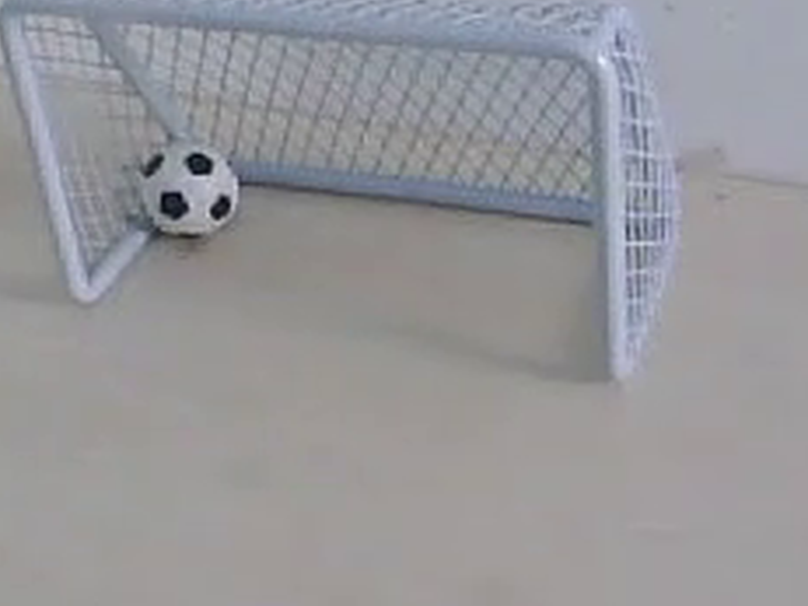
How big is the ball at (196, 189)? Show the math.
Physical span: about 3.4 cm
Edges: (141, 189), (236, 189)
Apparent span = 236 - 141 = 95 px
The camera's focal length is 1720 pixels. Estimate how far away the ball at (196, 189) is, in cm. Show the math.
Distance from the camera = focal length * physical span / apparent span = 1720 * 3.4 / 95 = 61.6 cm
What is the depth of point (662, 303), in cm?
59.2
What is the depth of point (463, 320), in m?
0.593
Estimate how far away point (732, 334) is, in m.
0.574
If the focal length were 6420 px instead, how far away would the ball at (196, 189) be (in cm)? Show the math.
Distance from the camera = focal length * physical span / apparent span = 6420 * 3.4 / 95 = 229.8 cm
